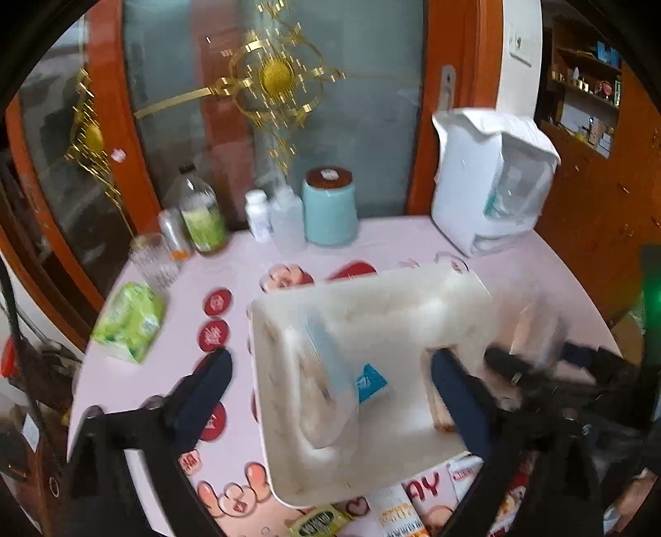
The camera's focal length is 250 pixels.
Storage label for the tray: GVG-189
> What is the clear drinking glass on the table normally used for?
Holding drinks
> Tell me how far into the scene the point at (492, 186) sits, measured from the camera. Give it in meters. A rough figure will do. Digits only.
0.34
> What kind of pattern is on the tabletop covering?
It is pale pink with red circles bearing white characters, along with cartoon-style drawings.
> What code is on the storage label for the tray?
The storage label for the tray reads GVG-189.
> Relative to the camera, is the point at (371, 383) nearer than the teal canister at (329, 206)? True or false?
true
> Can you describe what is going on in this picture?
A robot's or gripper's black jaws reach over a pink table holding a large off-white tray with packaged items in it, with bottles, a canister and other household things around it.
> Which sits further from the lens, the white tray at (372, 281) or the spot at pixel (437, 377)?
white tray at (372, 281)
